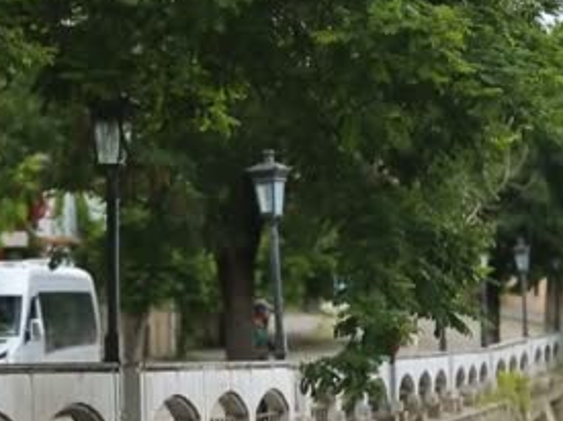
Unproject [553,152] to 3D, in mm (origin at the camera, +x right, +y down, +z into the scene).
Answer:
(6248, -1339, 55844)

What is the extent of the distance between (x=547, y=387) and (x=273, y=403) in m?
23.9

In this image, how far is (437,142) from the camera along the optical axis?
1910 centimetres

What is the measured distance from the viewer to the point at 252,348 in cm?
4054

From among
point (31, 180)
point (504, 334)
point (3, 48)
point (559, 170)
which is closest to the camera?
point (3, 48)

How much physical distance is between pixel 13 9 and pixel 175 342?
47.7 metres

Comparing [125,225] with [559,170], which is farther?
[559,170]

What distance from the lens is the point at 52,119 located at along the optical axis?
134ft

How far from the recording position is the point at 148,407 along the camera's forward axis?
19.1m

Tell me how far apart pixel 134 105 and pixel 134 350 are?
26.5 m

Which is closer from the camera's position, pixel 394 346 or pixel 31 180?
pixel 394 346

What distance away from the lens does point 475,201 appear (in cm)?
2622

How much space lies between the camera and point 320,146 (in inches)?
771

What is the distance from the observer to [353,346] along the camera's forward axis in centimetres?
1985

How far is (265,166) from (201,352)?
3727 centimetres

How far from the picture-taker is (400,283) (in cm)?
1937

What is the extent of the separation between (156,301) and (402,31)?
29.8 meters

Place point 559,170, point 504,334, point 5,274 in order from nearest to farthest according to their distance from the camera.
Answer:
point 5,274 < point 559,170 < point 504,334

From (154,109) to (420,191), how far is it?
92.7 inches

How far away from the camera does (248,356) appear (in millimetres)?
40034

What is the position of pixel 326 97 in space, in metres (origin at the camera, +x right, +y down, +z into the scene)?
(0.35, -0.87, 18.63)

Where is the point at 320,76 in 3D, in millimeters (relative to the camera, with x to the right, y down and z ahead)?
(294, -1012, 18334)

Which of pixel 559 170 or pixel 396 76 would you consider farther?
pixel 559 170
